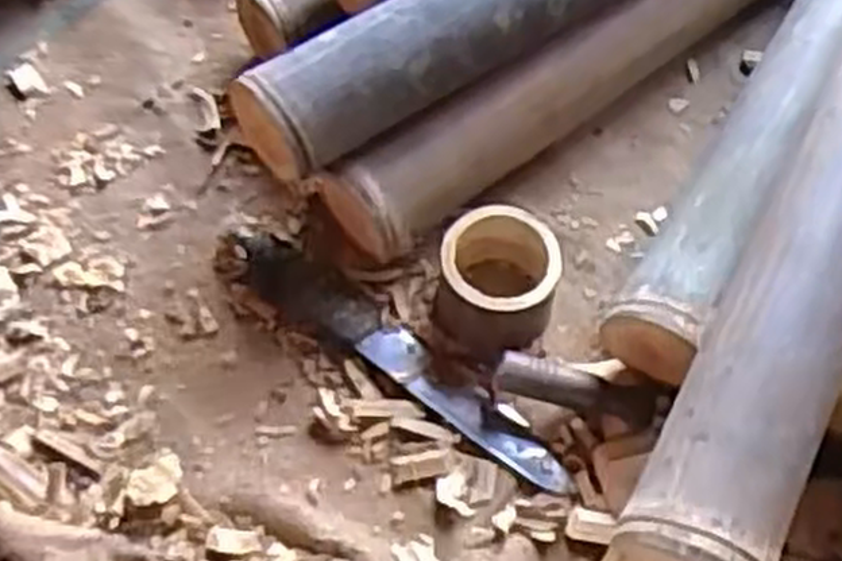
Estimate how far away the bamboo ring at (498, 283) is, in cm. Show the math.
Opposite edges: (486, 204), (486, 362)
Real span ≈ 10.3 cm
Apparent span = 362 − 204 = 158 px
Focal length ≈ 1070 px
Distance = focal length × real span ÷ apparent span = 1070 × 10.3 ÷ 158 = 69.8 cm
